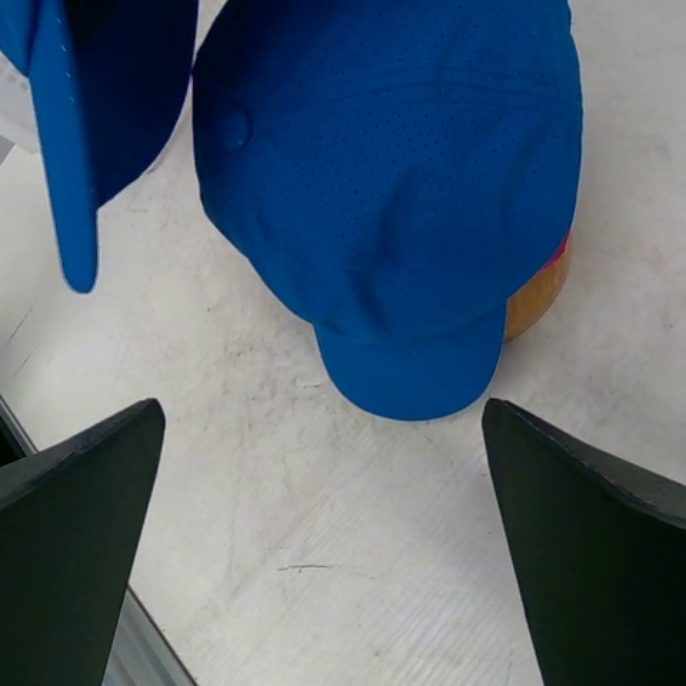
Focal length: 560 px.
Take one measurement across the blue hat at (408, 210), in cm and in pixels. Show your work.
True size: about 16.1 cm
Endpoints: (206, 210), (573, 210)
Size in pixels = 573 - 206 = 367 px
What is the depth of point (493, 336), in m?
0.298
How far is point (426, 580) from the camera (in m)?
0.367
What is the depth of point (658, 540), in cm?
7.2
